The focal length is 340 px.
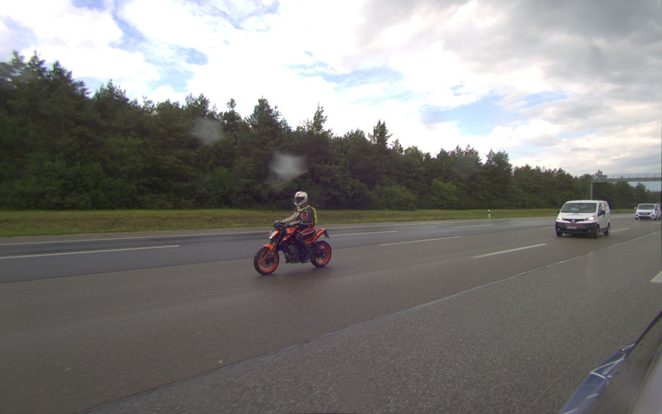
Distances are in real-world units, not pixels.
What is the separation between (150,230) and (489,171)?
60.2 metres

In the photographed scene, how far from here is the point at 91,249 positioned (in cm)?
1062

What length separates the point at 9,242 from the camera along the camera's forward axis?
40.5 feet

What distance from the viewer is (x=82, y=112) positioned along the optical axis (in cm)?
2519

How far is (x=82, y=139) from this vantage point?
25.0 metres

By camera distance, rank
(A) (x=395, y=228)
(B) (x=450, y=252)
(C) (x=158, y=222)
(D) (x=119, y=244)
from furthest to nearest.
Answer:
(C) (x=158, y=222), (A) (x=395, y=228), (D) (x=119, y=244), (B) (x=450, y=252)

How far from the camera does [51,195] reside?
2235 cm

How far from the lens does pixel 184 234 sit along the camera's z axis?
15.7 meters

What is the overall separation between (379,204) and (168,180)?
956 inches

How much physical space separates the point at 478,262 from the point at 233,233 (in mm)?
11457

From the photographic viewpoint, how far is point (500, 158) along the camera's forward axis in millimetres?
65314

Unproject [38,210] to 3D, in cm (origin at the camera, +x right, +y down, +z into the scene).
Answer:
(-1781, 43, 2117)

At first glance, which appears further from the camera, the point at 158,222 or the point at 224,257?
the point at 158,222

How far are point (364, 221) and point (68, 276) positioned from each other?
2317 cm

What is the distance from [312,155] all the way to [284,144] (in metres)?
8.70

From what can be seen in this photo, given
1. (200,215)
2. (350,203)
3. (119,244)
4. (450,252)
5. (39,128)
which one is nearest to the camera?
(450,252)

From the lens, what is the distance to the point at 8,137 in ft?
76.4

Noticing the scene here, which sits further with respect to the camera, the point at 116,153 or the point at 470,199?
the point at 470,199

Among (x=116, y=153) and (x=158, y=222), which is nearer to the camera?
(x=158, y=222)

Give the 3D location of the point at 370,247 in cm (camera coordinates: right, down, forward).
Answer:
(149, 144, 1158)

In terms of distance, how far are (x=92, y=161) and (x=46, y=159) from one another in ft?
8.64

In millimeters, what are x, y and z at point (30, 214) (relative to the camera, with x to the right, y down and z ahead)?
(-16602, 603, 19213)

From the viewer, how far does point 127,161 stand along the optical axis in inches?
1012
